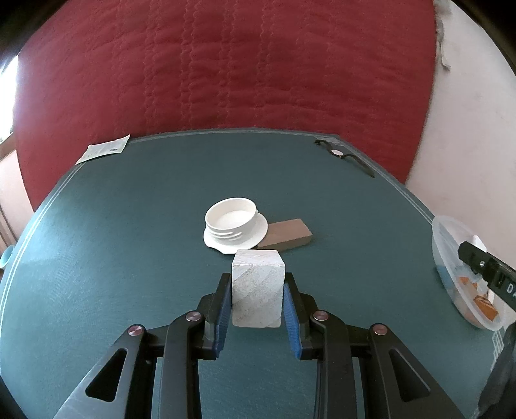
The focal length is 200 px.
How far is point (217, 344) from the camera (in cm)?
6.6
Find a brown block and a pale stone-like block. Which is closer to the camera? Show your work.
Brown block: at (283, 234), depth ~ 19.4 cm
Pale stone-like block: at (257, 271), depth ~ 10.7 cm
Comparison: 10.7 < 19.4
Closer to the camera: pale stone-like block
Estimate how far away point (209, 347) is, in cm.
6.3
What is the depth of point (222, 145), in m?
0.391
